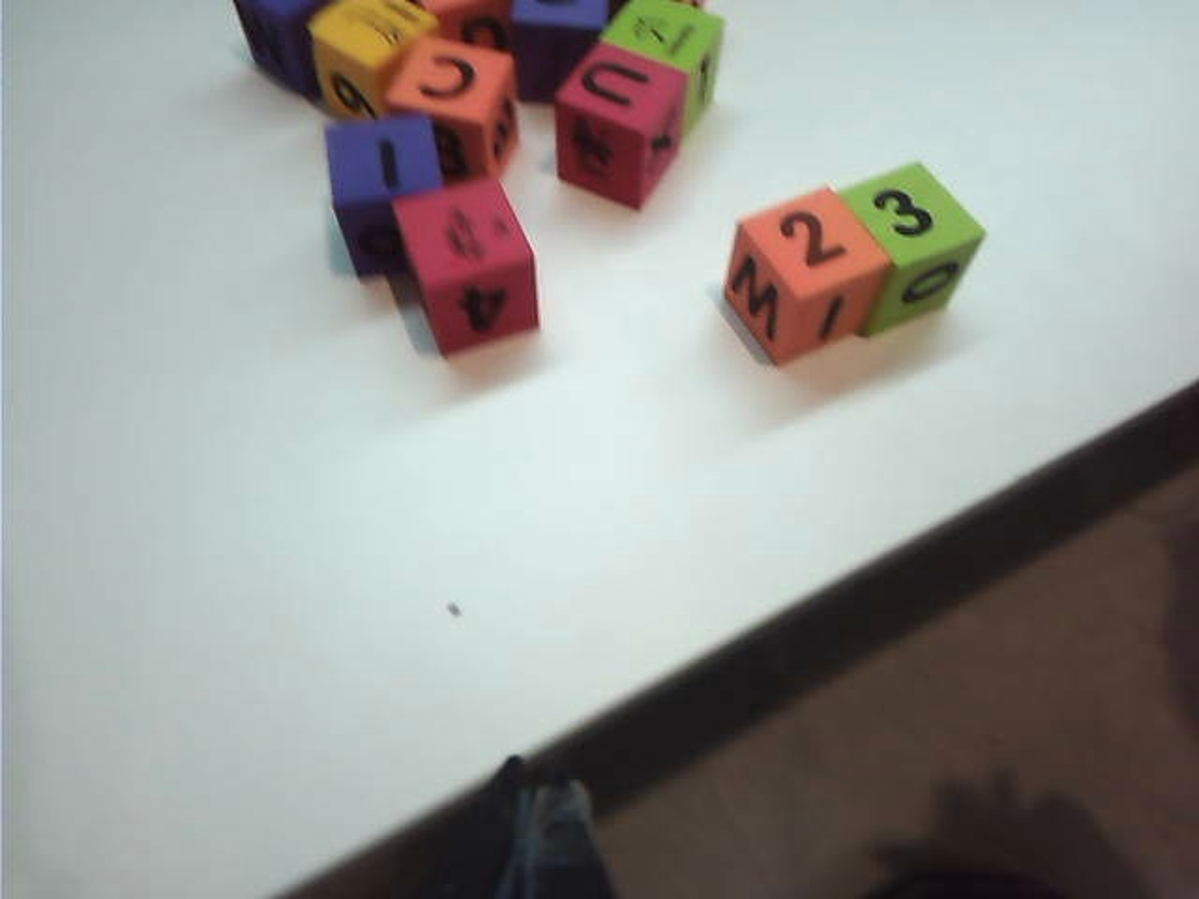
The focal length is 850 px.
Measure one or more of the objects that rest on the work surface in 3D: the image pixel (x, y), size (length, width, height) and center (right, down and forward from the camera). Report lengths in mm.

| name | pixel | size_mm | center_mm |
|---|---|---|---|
| pink block | [471, 257] | [55, 50, 51] | [-61, -82, 398] |
| orange block | [804, 274] | [54, 53, 51] | [94, -76, 398] |
| green block | [930, 240] | [56, 52, 51] | [140, -92, 407] |
| pink block | [621, 111] | [56, 52, 51] | [12, -164, 444] |

